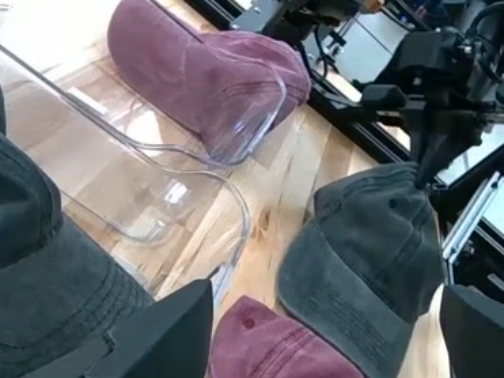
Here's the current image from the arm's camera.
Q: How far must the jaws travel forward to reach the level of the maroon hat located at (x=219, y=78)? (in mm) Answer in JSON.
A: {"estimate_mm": 346}
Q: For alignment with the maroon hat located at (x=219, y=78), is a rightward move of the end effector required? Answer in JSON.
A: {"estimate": false}
